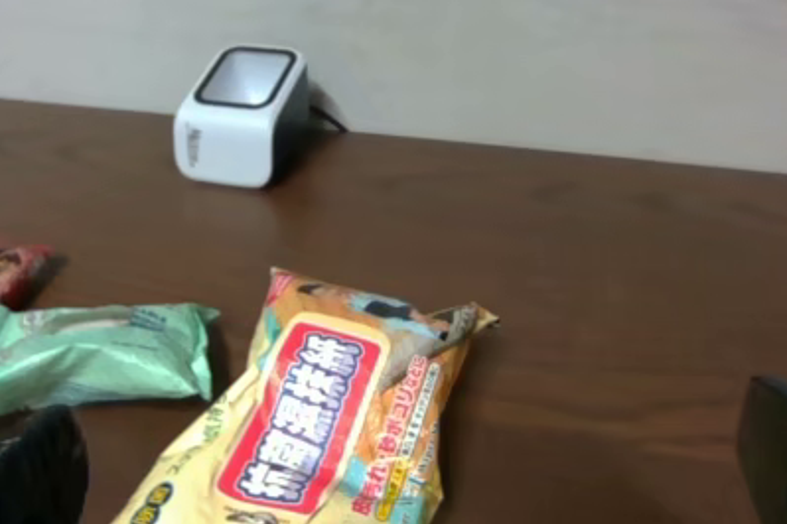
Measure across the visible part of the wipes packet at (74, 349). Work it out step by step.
True span ~ 4.7 cm
Endpoints: (70, 309), (80, 401)
Apparent span = sqrt((80 - 70)**2 + (401 - 309)**2) = 93 px
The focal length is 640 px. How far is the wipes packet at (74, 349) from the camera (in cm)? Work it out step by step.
Depth = focal length * true span / apparent span = 640 * 4.7 / 93 = 32.3 cm
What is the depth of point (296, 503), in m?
0.245
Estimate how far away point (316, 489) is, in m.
0.250
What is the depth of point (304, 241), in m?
0.454
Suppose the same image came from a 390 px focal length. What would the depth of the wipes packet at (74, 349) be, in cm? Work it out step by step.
Depth = focal length * true span / apparent span = 390 * 4.7 / 93 = 19.7 cm
